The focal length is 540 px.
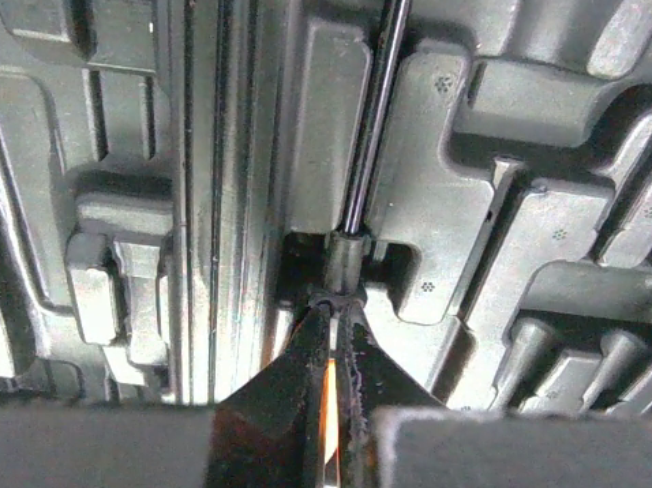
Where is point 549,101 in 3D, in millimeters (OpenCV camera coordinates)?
(46, -29, 109)

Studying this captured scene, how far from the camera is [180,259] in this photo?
5.02 inches

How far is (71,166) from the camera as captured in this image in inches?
4.93

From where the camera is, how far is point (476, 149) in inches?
4.43

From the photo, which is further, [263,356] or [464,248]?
[263,356]

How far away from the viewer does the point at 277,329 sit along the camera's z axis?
0.473ft

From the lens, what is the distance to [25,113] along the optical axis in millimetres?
117

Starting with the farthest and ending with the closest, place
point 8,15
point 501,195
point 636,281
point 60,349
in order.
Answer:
point 60,349 > point 636,281 > point 501,195 > point 8,15

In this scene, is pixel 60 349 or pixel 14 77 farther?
pixel 60 349

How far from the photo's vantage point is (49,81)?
11.2 cm

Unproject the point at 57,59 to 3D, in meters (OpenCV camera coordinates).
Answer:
(-0.052, -0.036, 0.104)

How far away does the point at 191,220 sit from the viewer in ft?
0.396

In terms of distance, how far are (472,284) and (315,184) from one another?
0.047 meters

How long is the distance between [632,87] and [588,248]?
0.036 m

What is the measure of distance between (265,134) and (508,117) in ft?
0.167

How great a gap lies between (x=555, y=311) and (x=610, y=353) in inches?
0.85

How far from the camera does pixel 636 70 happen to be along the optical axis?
107mm

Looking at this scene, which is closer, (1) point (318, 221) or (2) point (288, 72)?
(2) point (288, 72)

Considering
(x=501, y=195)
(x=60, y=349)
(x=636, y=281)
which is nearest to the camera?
(x=501, y=195)

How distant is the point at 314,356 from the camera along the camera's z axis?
102mm

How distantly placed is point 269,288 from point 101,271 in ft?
0.135

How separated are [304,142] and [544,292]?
79mm

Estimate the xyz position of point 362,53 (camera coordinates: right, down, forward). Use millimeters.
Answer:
(7, -35, 99)
